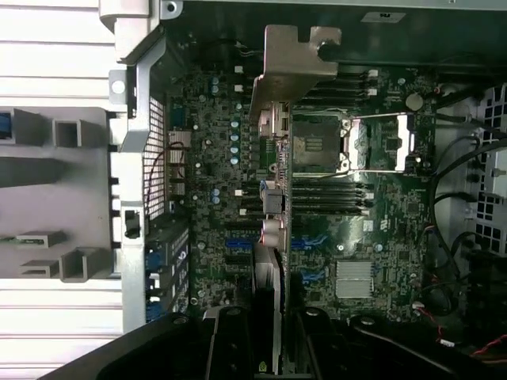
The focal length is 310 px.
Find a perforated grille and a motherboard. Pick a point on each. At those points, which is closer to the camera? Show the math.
Perforated grille: pixel (157, 110), depth ≈ 29.6 cm
Motherboard: pixel (354, 257), depth ≈ 37.3 cm
Depths: 29.6 < 37.3
Closer: perforated grille
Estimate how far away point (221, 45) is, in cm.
30.3
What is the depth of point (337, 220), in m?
0.368
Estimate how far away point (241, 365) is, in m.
0.074
